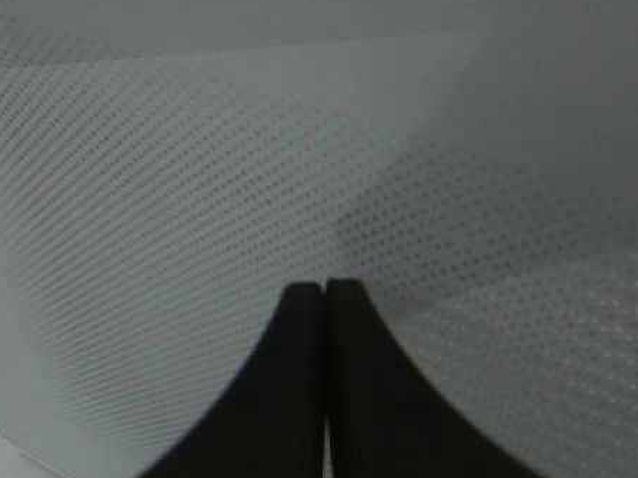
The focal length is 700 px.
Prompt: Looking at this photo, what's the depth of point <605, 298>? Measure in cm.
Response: 10.5

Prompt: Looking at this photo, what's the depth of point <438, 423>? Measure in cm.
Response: 7.8

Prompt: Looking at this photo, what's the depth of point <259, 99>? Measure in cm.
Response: 12.3

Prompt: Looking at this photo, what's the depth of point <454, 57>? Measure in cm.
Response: 9.9

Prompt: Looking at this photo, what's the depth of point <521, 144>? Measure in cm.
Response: 10.0

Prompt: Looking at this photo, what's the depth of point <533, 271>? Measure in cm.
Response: 11.0

